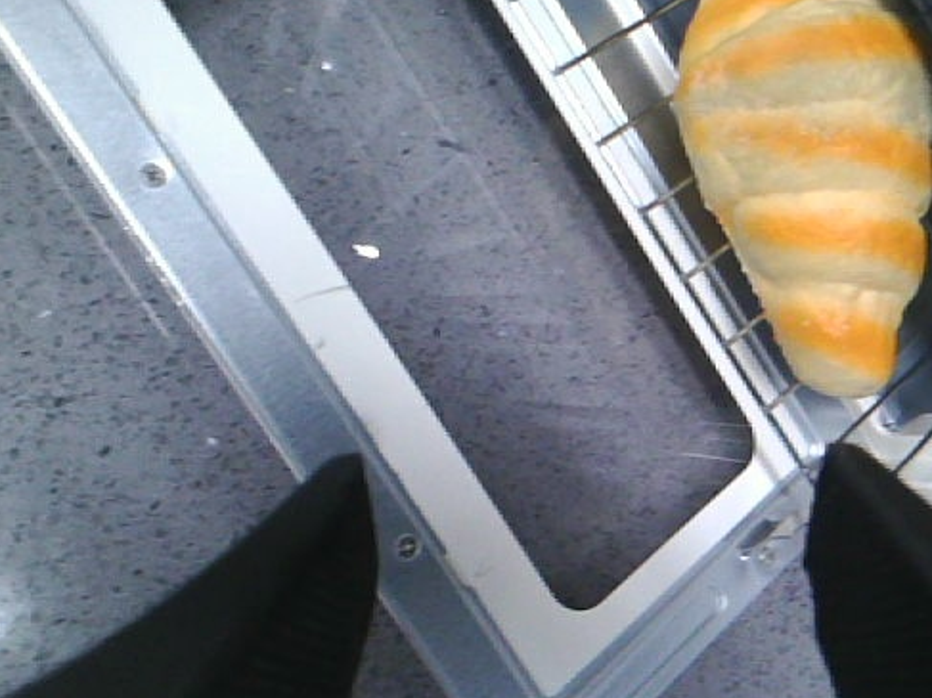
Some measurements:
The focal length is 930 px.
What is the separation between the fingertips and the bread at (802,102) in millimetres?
around 148 millimeters
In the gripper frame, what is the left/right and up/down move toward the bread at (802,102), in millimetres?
right 51 millimeters, up 26 millimeters
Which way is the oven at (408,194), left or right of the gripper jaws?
left
